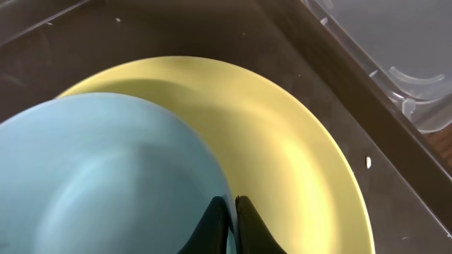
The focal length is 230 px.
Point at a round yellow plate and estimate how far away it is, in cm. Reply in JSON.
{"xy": [275, 148], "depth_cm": 12.6}
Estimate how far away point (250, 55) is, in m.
0.148
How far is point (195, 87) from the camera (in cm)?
13.0
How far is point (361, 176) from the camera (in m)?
0.127
